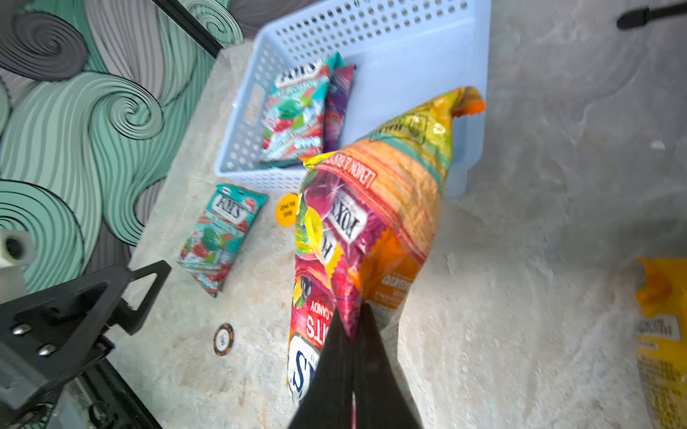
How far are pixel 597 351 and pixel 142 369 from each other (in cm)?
59.3

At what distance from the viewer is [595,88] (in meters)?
0.251

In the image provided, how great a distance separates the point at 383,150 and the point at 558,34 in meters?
0.349

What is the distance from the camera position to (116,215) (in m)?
0.582

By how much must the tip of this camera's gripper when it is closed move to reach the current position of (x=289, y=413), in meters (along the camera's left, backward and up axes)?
(0.065, -0.179, -0.164)

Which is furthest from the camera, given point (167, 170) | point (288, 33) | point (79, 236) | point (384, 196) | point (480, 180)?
point (167, 170)

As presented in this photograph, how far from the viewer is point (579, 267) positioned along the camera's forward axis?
0.702 ft

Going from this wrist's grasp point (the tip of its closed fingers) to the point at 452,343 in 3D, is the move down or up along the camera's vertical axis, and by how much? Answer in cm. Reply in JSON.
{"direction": "down", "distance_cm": 6.8}

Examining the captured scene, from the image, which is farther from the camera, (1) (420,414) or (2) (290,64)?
(2) (290,64)

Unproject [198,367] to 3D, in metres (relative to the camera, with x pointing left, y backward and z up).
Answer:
(0.216, -0.352, -0.212)

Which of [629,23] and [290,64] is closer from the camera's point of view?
[629,23]

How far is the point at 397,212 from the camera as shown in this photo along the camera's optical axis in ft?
0.286

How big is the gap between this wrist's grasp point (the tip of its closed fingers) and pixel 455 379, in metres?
0.188

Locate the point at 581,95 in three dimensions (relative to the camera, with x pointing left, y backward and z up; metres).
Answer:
(-0.250, -0.255, 0.115)

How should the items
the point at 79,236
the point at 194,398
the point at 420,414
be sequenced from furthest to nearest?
the point at 79,236, the point at 194,398, the point at 420,414

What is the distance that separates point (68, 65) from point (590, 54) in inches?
34.30

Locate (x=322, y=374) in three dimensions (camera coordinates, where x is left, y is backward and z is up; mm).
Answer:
(6, -63, -40)

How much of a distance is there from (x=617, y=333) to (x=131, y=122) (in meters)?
0.880

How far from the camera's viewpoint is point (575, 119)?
0.250 meters

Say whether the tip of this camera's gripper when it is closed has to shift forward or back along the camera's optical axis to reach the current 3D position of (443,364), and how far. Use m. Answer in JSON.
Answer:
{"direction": "forward", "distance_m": 0.135}

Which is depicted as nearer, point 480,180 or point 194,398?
point 480,180

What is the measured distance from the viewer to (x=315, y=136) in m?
0.341

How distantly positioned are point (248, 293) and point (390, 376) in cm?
34.1

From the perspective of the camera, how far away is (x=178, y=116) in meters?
0.657

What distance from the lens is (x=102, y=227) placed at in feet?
1.849

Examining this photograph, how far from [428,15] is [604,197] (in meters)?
0.294

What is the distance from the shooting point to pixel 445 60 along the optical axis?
0.339m
